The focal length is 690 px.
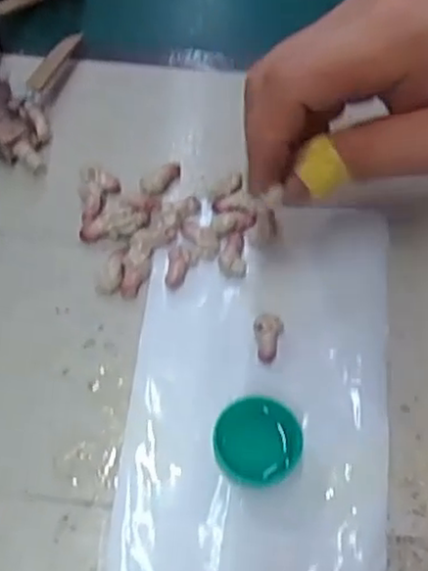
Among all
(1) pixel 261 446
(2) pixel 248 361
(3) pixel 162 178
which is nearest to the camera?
(1) pixel 261 446

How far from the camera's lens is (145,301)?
11.28 inches

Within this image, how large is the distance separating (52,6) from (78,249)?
138 millimetres

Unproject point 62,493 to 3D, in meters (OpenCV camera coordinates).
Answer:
(-0.057, 0.078, 0.252)

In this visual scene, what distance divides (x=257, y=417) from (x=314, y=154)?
9.8 cm

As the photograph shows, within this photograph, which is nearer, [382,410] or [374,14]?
[374,14]

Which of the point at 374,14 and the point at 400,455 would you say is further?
the point at 400,455

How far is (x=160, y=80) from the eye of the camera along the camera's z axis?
0.345 m

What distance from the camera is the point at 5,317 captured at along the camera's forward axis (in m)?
0.284

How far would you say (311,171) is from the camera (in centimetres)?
25.2

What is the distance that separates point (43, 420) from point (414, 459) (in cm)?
14.2

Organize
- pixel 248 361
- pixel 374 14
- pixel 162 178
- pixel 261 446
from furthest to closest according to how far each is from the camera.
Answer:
pixel 162 178
pixel 248 361
pixel 261 446
pixel 374 14

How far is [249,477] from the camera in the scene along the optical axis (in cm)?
24.8

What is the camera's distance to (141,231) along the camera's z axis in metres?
0.295

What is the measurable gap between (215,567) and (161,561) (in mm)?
20

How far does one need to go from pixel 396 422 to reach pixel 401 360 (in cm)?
2.6

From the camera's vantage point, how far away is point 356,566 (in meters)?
0.243

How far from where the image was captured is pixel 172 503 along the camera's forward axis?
0.251 meters

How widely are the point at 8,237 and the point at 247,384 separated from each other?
0.403 ft

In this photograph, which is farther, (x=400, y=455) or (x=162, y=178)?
(x=162, y=178)

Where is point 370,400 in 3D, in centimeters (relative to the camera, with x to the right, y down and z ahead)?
(6.1, 4.5, 27.1)

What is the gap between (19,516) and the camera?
248 mm

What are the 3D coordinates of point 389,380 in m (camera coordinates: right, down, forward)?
(0.069, 0.038, 0.275)
